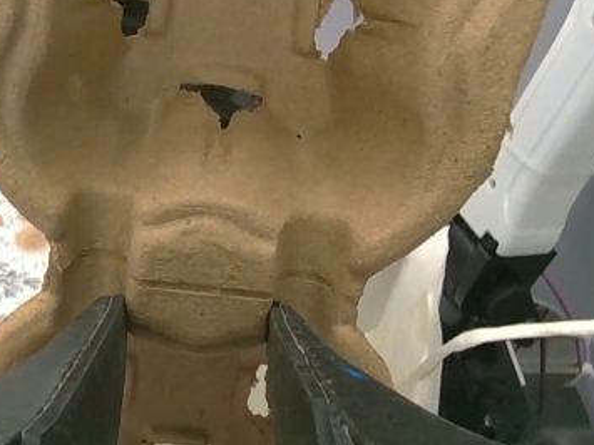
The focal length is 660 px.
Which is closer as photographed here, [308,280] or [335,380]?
[335,380]

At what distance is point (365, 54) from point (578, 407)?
501mm

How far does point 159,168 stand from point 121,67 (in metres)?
0.028

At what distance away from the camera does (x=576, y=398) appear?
566mm

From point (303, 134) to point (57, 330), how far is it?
7.1 centimetres

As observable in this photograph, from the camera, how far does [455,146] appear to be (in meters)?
0.131

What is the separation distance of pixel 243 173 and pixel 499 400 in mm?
463

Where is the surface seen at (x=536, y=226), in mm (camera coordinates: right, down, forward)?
(160, 3, 470)

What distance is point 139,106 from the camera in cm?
15.2

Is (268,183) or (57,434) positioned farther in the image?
(268,183)

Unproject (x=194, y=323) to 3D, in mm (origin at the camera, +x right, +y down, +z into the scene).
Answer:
(-22, 22, 140)

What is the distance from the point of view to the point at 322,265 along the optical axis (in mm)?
144

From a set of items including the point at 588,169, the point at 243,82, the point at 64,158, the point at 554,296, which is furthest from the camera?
the point at 554,296

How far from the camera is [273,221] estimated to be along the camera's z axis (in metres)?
0.138

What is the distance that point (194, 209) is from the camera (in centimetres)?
13.5

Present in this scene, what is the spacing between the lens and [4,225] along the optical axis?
65.3 centimetres

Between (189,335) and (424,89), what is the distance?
0.228 ft

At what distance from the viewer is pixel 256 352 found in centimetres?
15.0

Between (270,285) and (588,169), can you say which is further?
(588,169)

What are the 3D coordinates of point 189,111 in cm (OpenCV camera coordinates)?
(-2.5, -2.6, 15.4)

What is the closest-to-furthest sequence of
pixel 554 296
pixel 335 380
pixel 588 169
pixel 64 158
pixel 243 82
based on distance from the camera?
pixel 335 380 < pixel 64 158 < pixel 243 82 < pixel 588 169 < pixel 554 296

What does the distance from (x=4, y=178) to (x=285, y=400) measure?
69 mm

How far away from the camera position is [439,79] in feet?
0.424
